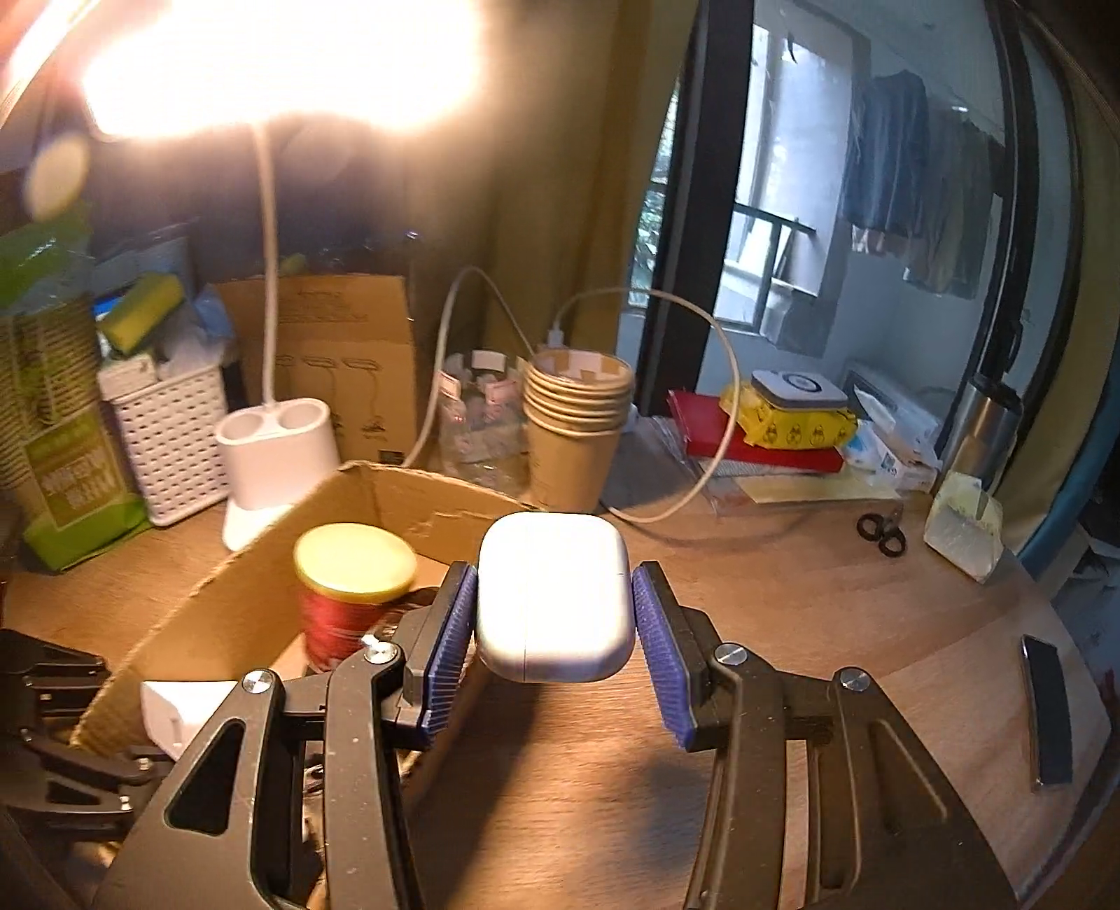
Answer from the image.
1. How far is the cardboard box near (232,596) from where the picture was taken, in cm? Write "null" for anything that's not in the picture.
15.9 cm
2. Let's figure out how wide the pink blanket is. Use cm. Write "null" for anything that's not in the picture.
null
